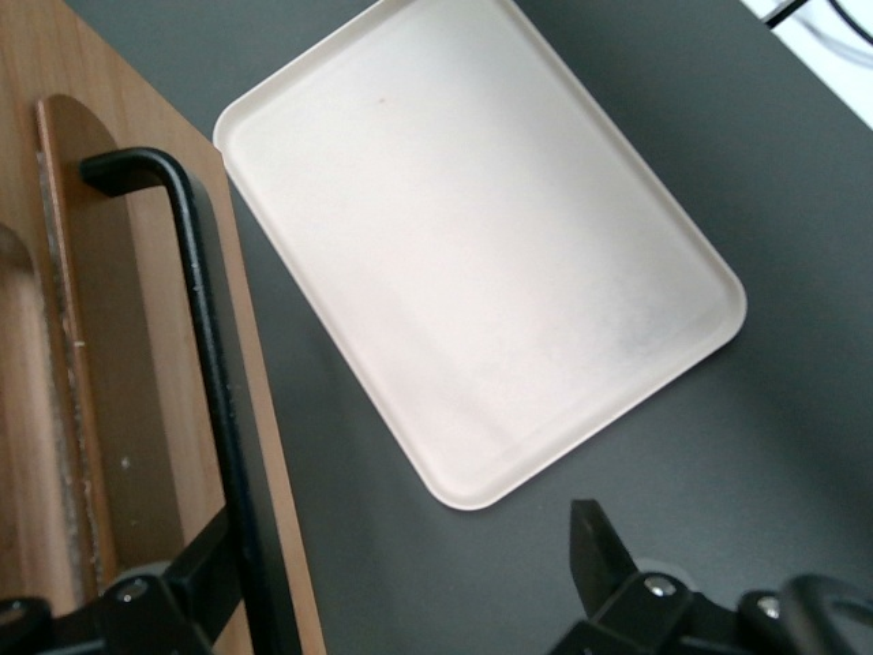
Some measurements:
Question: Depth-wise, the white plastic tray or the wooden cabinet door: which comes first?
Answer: the wooden cabinet door

